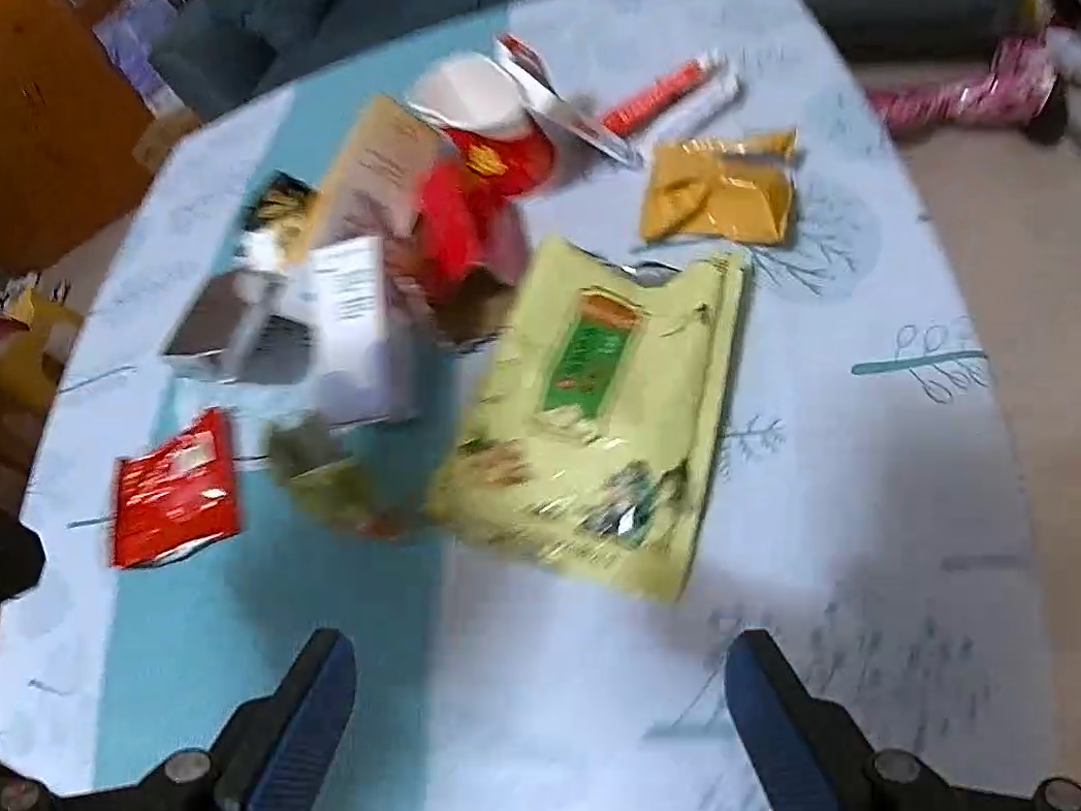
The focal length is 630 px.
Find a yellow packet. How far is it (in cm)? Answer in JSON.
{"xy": [580, 456], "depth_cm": 24.5}
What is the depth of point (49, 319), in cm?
114.0
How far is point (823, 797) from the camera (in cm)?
7.2
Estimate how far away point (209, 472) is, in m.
0.32
